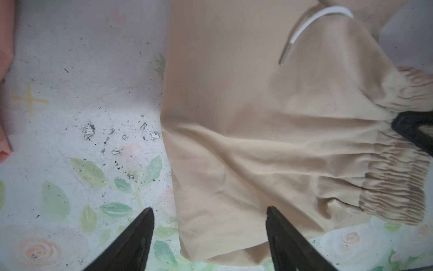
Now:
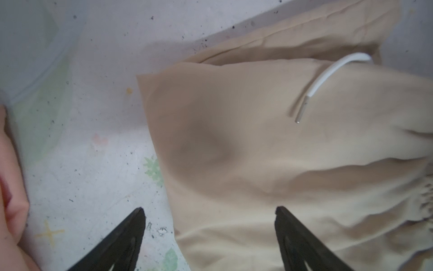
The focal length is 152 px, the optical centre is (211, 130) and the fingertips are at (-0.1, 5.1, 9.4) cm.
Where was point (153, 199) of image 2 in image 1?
[156, 100]
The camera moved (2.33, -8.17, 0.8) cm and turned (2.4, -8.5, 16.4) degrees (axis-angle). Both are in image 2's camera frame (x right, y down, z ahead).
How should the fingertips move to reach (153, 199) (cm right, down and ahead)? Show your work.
In image 1: (156, 100)
Lens distortion: small, but non-square pixels can throw off triangulation
Depth by eye ≈ 17.1 cm
Right of the camera ≈ -6.5 cm
Down from the camera ≈ 7.2 cm
Offset = (right, down, depth) - fingertips = (-6.5, 7.2, 17.1) - (-0.1, 5.1, 9.4) = (-6.4, 2.1, 7.7) cm
Between the fingers? no
